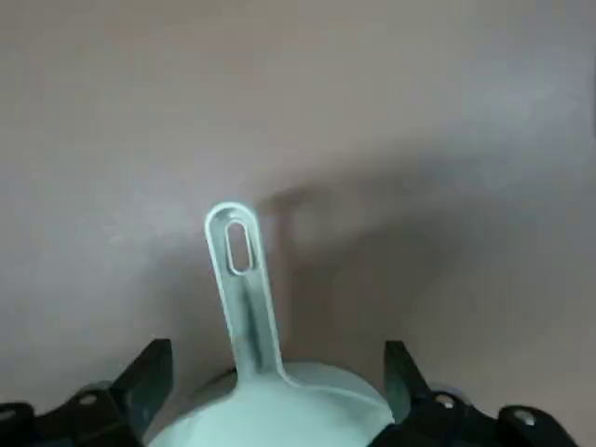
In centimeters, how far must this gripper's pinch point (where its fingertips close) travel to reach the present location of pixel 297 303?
14.5

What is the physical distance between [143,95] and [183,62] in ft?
0.135

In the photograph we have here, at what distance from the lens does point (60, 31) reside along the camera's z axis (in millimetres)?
282

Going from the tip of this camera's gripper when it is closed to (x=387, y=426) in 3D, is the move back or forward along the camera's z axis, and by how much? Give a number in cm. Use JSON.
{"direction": "back", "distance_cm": 7.5}

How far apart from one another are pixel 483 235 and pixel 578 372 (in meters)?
0.150

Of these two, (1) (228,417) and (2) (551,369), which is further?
(2) (551,369)

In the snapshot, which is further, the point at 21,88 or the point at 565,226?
the point at 565,226

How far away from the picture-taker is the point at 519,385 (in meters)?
0.312

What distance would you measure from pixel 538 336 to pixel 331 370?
0.185 meters

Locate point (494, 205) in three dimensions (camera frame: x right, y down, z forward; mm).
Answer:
(164, -20, 302)

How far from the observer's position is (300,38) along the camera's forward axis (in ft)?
0.947

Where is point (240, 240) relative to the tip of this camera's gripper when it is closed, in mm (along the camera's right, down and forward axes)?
(-39, -41, 132)

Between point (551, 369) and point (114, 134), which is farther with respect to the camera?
point (551, 369)

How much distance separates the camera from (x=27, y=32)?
0.281 meters

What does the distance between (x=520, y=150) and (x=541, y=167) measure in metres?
0.024

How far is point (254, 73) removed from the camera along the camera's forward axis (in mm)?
289

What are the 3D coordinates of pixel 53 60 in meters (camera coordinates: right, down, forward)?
(-0.194, -0.133, 0.283)

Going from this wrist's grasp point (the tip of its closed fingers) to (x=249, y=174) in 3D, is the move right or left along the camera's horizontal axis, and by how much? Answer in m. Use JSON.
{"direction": "left", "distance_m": 0.033}

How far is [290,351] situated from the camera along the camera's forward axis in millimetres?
302

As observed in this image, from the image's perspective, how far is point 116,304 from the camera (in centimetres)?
29.5

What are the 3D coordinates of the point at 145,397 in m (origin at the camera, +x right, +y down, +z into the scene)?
(-0.051, 0.056, 0.119)

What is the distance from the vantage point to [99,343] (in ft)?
0.970

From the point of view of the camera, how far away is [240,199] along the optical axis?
0.294 m

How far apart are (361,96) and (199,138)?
13.5 cm
